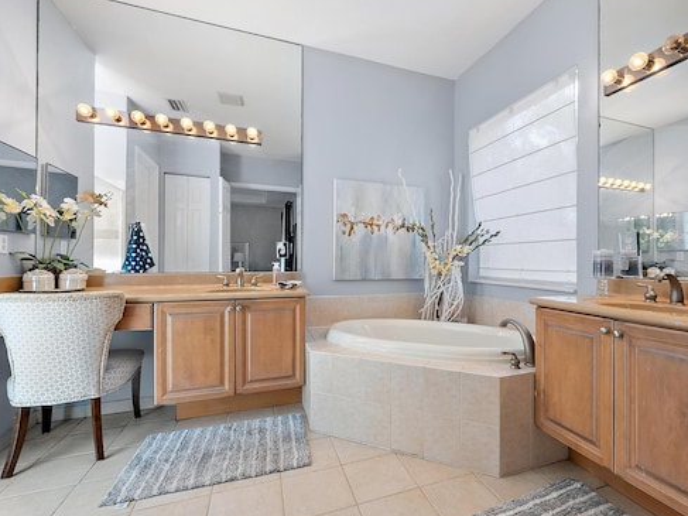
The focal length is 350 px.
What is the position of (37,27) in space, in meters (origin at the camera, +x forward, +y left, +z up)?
(2.40, 1.84, 1.40)

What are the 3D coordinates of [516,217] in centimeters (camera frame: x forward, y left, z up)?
(250, -131, 31)

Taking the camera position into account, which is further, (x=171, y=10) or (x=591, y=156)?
(x=171, y=10)

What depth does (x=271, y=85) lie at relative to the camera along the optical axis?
2889mm

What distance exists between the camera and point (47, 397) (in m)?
1.83

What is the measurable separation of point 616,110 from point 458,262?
141 centimetres

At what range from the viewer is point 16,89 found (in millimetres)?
2225

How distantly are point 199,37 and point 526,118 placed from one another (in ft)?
8.01

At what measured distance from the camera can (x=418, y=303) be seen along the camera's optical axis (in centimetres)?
307

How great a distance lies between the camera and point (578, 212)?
6.47ft

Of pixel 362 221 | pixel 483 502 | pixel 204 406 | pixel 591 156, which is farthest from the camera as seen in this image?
pixel 362 221

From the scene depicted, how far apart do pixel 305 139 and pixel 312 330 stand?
1.53m

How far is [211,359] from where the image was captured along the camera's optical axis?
7.03 ft

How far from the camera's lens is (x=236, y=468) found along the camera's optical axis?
71.7 inches

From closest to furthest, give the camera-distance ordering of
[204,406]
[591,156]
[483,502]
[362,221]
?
1. [483,502]
2. [591,156]
3. [204,406]
4. [362,221]

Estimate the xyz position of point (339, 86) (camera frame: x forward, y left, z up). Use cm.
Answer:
(298, 1, 143)

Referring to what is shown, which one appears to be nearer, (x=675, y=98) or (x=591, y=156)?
(x=675, y=98)

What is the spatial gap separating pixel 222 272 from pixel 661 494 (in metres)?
2.67

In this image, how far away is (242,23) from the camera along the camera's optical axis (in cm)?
268

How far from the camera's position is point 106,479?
1789 millimetres

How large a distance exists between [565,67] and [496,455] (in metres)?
2.29

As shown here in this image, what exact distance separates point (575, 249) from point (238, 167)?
2.45 meters

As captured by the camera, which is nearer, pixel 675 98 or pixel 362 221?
pixel 675 98
